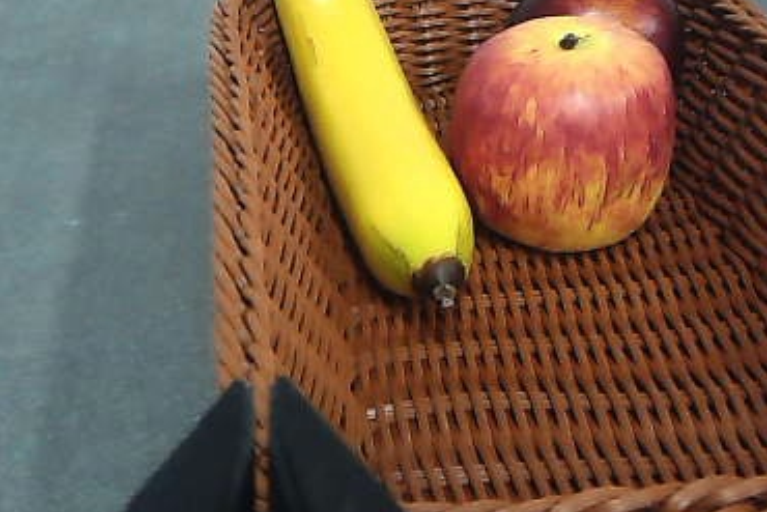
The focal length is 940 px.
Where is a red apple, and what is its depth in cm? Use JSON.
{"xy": [560, 129], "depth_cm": 28.0}
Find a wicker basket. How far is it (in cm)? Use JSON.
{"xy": [556, 510], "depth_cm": 17.7}
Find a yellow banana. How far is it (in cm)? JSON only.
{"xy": [361, 90], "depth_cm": 32.6}
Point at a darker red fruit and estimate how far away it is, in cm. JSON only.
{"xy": [606, 1], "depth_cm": 33.1}
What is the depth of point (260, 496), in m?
0.16
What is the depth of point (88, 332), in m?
0.32
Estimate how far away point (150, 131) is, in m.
0.43
